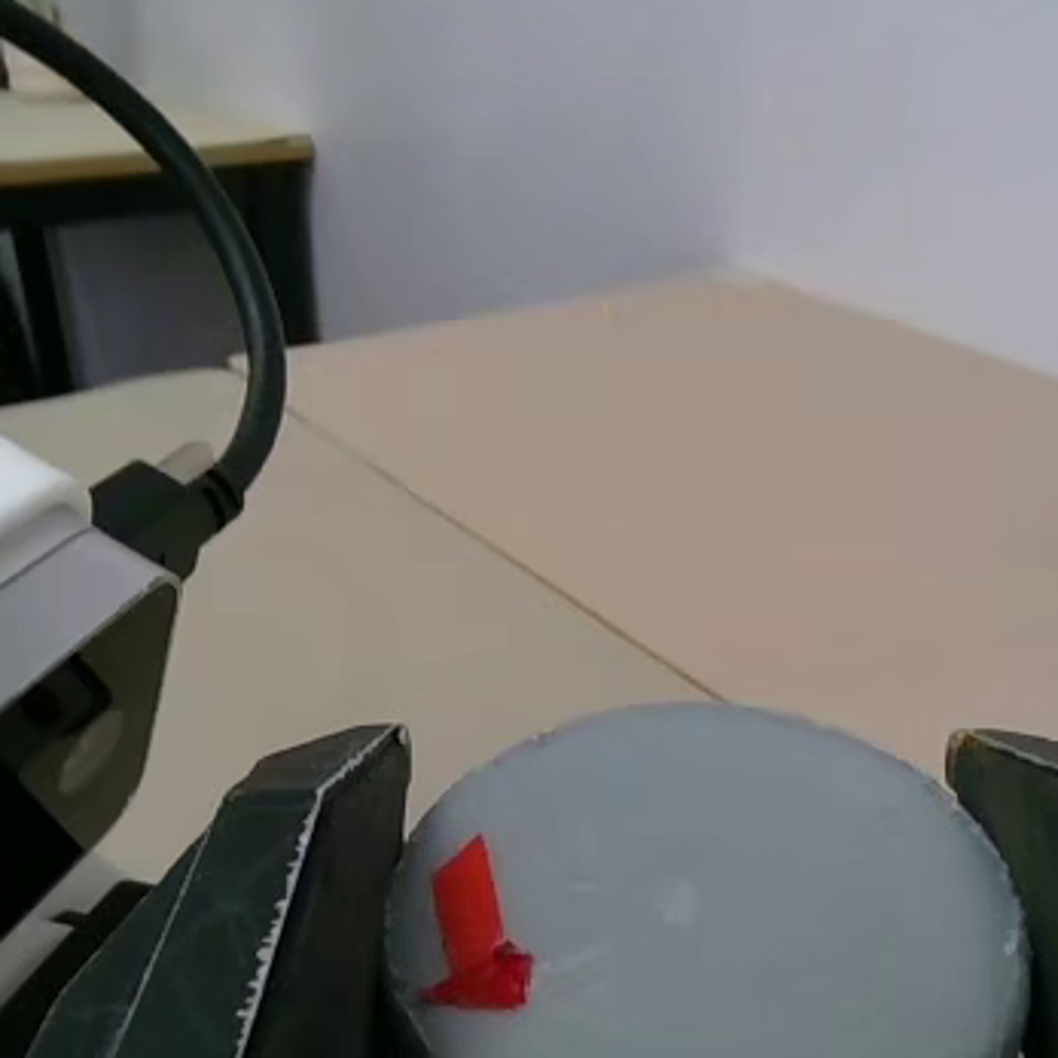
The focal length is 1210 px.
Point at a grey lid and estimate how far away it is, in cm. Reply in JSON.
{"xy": [757, 1056], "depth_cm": 7.5}
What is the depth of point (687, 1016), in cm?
7.7
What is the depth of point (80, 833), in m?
0.132
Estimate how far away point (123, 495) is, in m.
0.142
